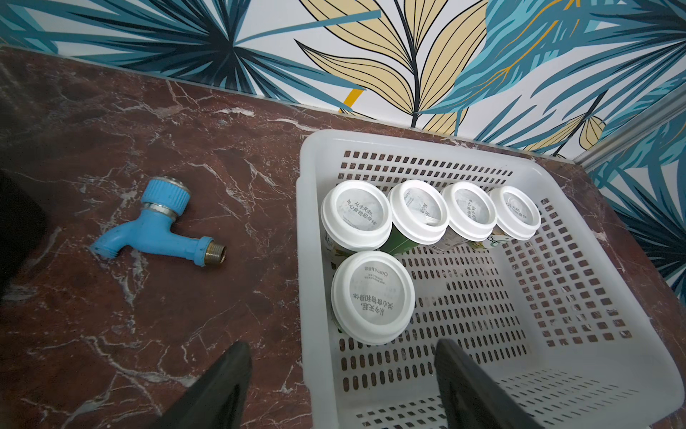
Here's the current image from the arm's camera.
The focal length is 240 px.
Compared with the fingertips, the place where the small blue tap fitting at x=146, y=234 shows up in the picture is higher.
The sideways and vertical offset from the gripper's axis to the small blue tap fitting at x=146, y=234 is 18.4 cm left and 3.1 cm down.
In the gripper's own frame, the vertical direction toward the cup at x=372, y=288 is down.
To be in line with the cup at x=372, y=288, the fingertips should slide 2.6 cm right.
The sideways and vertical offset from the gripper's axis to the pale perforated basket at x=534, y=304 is 25.9 cm right and 16.1 cm down.
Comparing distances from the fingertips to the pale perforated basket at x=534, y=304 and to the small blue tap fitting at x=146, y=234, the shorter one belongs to the small blue tap fitting.
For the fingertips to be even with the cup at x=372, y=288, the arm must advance 9.6 cm.
